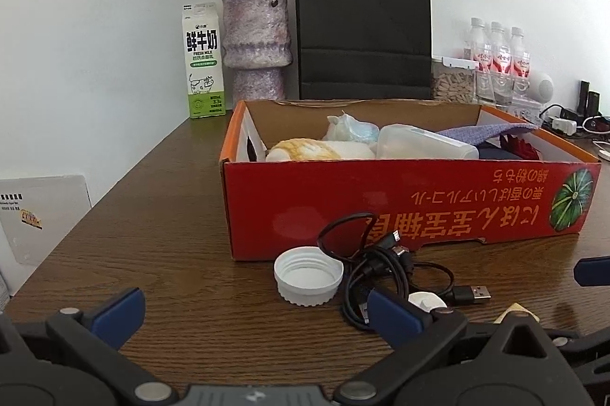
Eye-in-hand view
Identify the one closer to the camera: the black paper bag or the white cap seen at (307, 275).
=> the white cap
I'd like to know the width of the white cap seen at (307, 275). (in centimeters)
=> 4.0 cm
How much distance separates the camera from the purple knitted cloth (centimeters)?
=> 29.0 cm
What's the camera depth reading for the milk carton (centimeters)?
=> 62.2 cm
